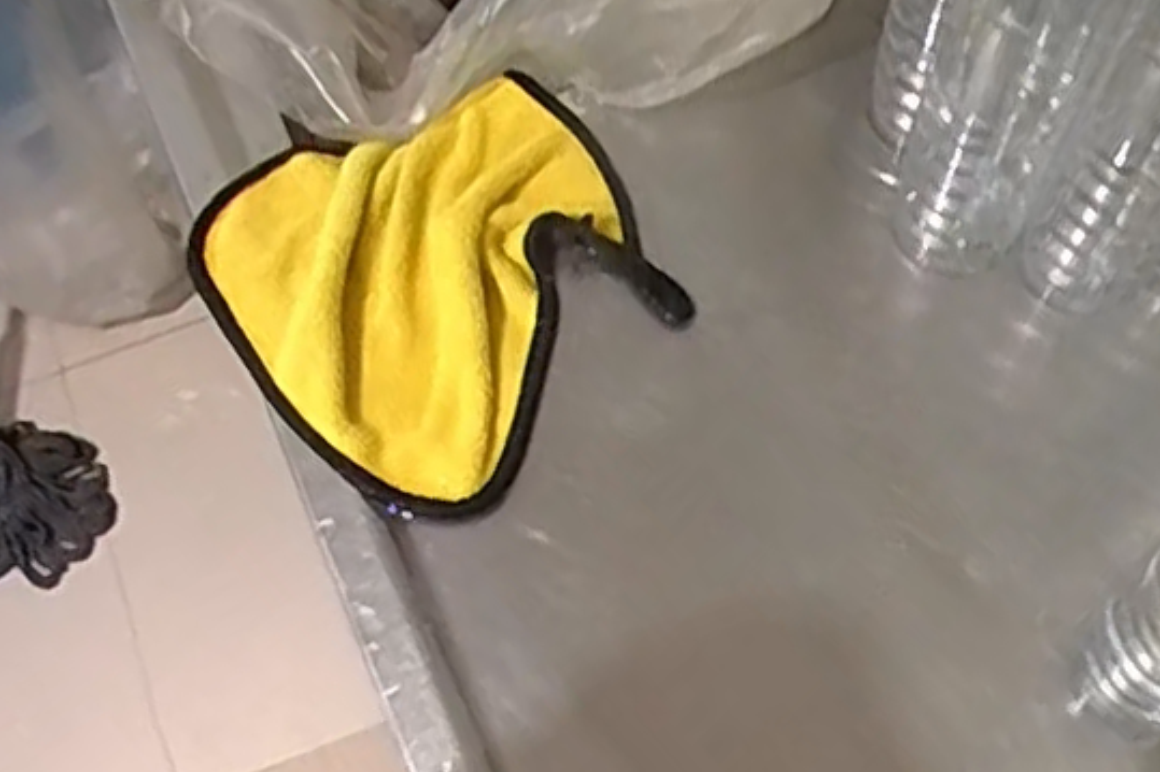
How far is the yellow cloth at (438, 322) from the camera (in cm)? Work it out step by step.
Opposite edges: (270, 407), (616, 174)
True size: about 20.0 cm
Size in pixels = sqrt((616 - 270)^2 + (407 - 174)^2) = 417 px
Focal length: about 1210 px
Distance from the camera = focal length * true size / size in pixels = 1210 * 20.0 / 417 = 58.0 cm
